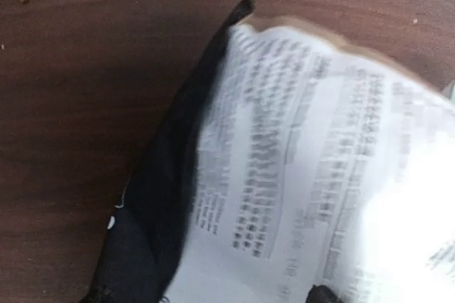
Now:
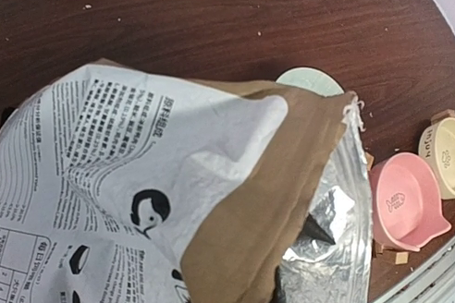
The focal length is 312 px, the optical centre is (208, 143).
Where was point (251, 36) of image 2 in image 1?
[408, 20]
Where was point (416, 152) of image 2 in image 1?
out of view
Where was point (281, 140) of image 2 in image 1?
out of view
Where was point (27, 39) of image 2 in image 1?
out of view
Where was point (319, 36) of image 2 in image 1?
out of view
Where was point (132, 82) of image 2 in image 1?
moved
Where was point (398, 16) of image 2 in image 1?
out of view
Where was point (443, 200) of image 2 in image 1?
out of view
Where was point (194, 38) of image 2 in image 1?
out of view
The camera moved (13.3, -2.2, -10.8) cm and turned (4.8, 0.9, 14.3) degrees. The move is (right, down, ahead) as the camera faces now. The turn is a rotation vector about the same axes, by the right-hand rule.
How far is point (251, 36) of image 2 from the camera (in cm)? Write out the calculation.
Match in image 1: (408, 20)
Lens distortion: too large to triangulate
Estimated depth ≈ 42.6 cm
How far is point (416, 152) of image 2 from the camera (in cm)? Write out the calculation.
Match in image 1: out of view, so can't triangulate
Estimated depth ≈ 42.5 cm
